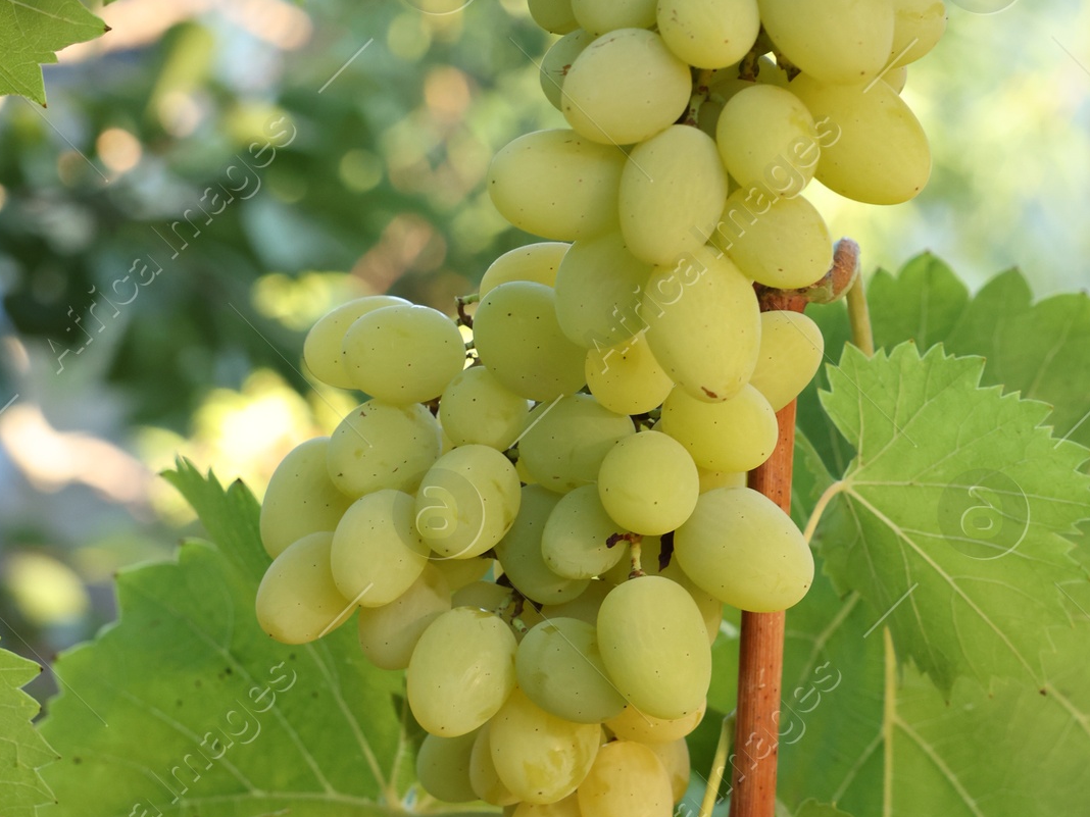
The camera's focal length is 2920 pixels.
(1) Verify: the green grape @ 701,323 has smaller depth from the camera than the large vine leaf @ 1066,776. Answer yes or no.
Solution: yes
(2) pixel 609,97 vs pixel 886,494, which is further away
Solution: pixel 886,494
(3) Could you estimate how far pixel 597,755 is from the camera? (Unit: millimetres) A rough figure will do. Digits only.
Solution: 401
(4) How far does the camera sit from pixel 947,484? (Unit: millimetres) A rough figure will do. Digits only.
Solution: 433
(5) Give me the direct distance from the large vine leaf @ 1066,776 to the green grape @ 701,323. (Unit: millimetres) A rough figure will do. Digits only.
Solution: 148
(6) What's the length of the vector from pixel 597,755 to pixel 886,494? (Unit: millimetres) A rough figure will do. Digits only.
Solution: 66
